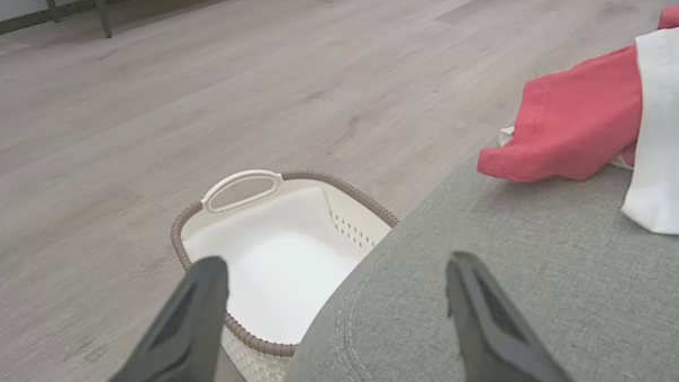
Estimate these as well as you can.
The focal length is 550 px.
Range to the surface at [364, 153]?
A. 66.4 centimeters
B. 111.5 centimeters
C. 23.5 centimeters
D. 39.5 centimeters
B
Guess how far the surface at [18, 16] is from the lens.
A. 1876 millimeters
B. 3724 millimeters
A
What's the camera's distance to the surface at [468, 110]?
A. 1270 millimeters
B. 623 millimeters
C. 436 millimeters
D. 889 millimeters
A
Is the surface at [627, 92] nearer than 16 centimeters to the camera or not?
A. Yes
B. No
B
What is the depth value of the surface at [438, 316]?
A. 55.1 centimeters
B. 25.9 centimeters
B
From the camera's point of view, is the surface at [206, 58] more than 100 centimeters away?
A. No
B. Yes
B
